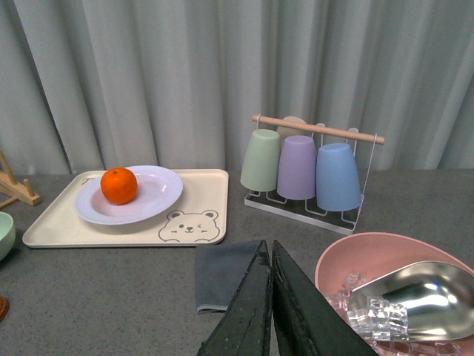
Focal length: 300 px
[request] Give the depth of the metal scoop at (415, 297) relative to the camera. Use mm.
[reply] 344 mm.
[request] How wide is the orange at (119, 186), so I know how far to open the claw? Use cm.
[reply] 7.3 cm.
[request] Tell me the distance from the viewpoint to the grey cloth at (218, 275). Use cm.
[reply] 46.6 cm.
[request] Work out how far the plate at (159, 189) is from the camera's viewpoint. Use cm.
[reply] 70.4 cm.
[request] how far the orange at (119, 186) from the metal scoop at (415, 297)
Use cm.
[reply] 54.7 cm.
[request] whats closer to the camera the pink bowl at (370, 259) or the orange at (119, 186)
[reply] The pink bowl.
